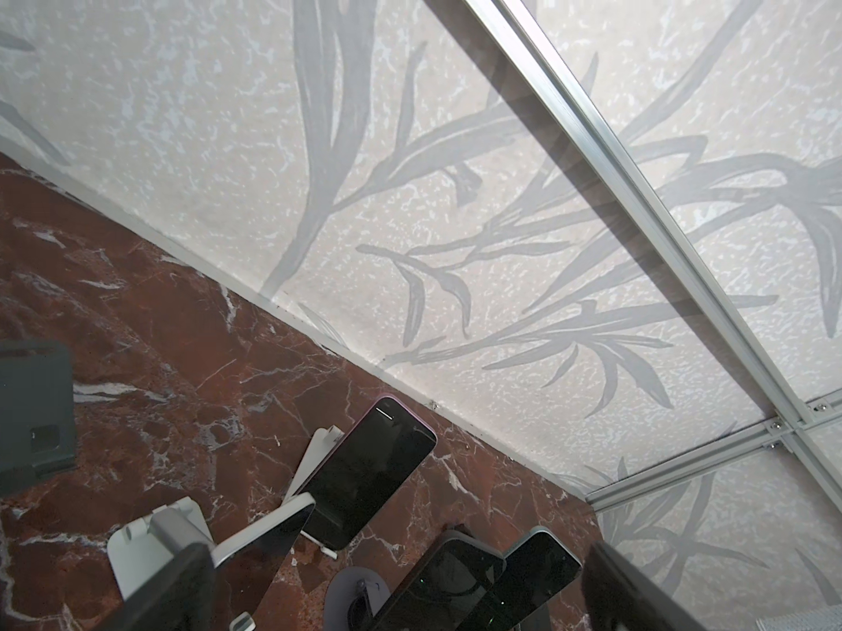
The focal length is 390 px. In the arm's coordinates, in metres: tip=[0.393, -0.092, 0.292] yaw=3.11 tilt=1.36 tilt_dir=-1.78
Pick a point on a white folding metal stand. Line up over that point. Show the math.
White folding metal stand: pixel (153, 540)
Where the gripper would land: below the image
Error right in the image ≈ -0.012 m
Error up in the image ≈ 0.085 m
Image right, in the arm's axes = (cos(yaw), sin(yaw)) = (cos(3.11), sin(3.11)) = (-1.000, 0.032)
Image up, in the arm's axes = (-sin(yaw), cos(yaw)) = (-0.032, -1.000)
Move = error right · image right + error up · image up = -0.012 · (-1.000, 0.032) + 0.085 · (-0.032, -1.000) = (0.009, -0.085) m
Target = tip + move = (0.393, -0.092) + (0.009, -0.085) = (0.402, -0.177) m
Length of the move = √(0.009² + (-0.085)²) = 0.085 m
Already lined up (within 0.02 m)? 0.085 ≥ 0.02, so no
